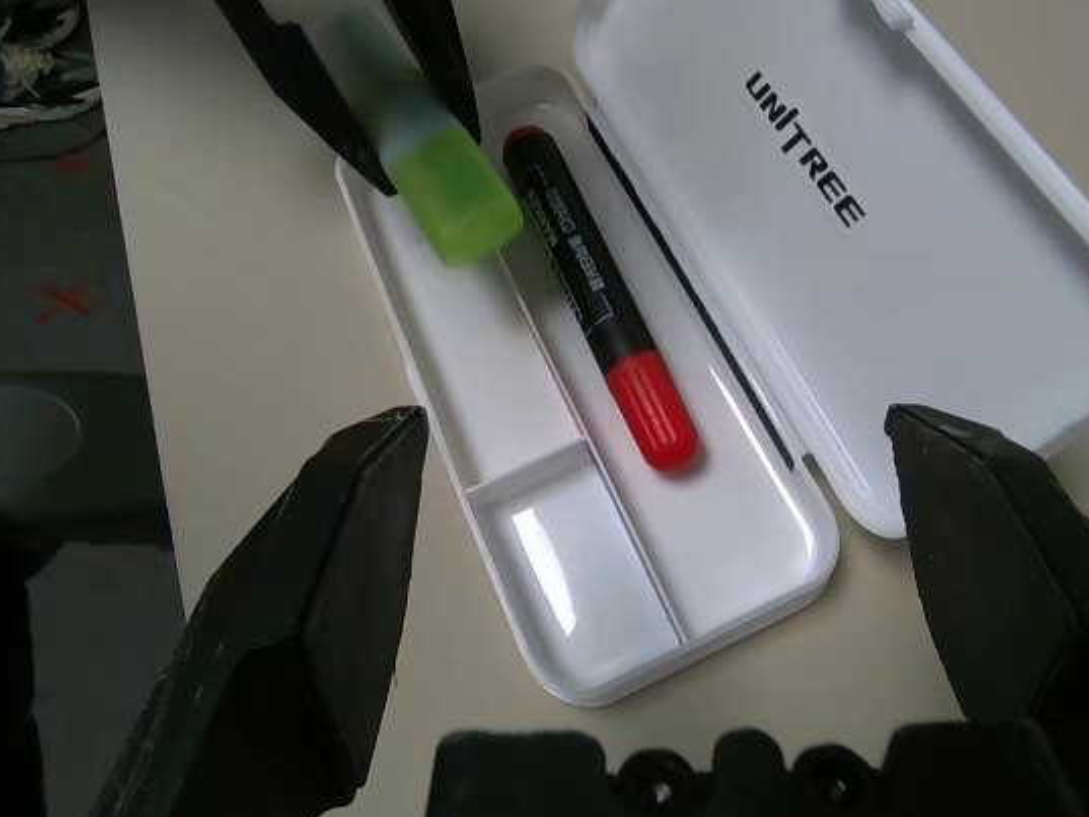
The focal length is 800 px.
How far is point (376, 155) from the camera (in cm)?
22.5
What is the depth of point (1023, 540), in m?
0.084
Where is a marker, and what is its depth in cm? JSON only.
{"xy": [633, 367], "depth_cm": 22.3}
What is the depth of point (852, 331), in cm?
20.0
